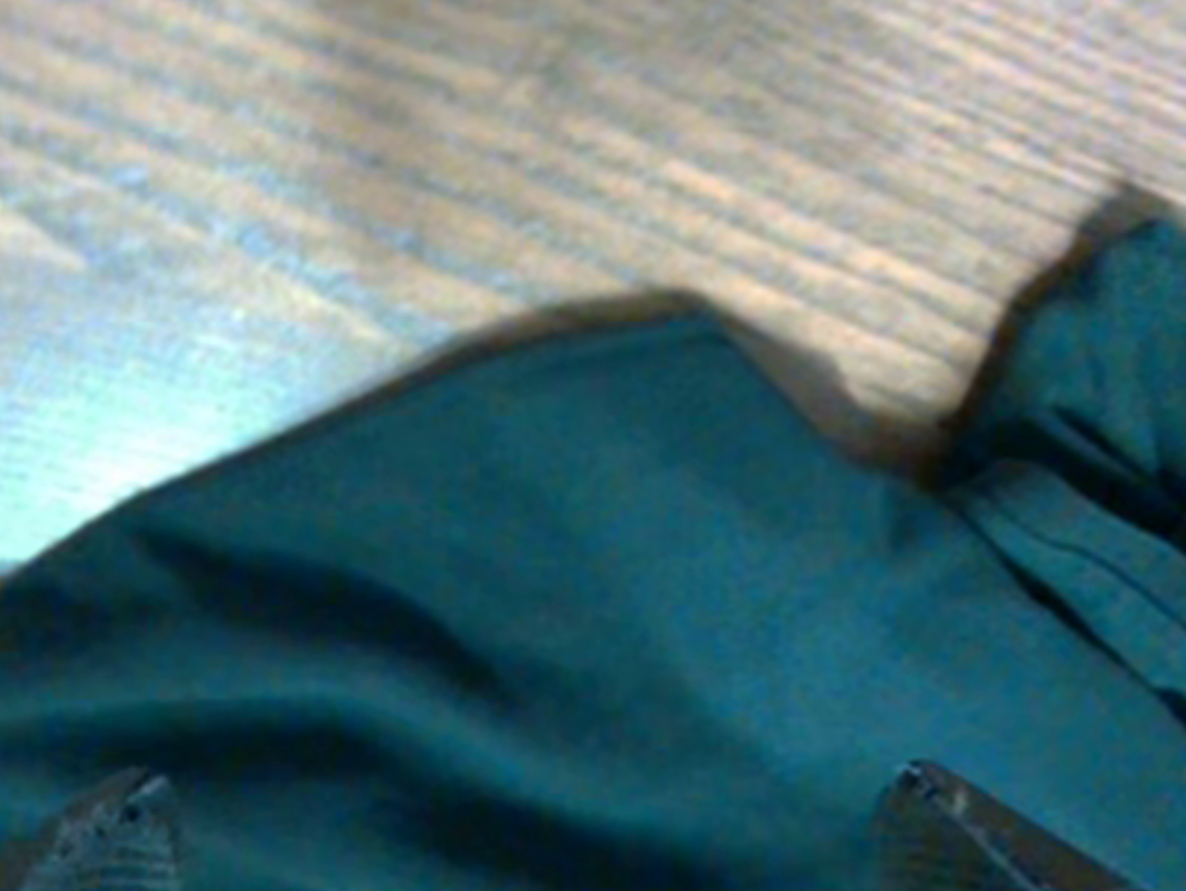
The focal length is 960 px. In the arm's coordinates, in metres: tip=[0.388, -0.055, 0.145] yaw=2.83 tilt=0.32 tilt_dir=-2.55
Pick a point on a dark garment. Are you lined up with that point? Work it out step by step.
Dark garment: pixel (535, 641)
Where the gripper would land: (406, 486)
Error right in the picture ≈ 0.034 m
Error up in the picture ≈ -0.045 m
Picture right, in the arm's axes = (cos(yaw), sin(yaw)) = (cos(2.83), sin(2.83)) = (-0.952, 0.307)
Picture up, in the arm's axes = (-sin(yaw), cos(yaw)) = (-0.307, -0.952)
Move = error right × picture right + error up × picture up = 0.034 × (-0.952, 0.307) + (-0.045) × (-0.307, -0.952) = (-0.019, 0.053) m
Target = tip + move = (0.388, -0.055) + (-0.019, 0.053) = (0.369, -0.002) m
Length of the move = √((-0.019)² + 0.053²) = 0.056 m
Lined up (within 0.02 m)? 0.056 ≥ 0.02, so no
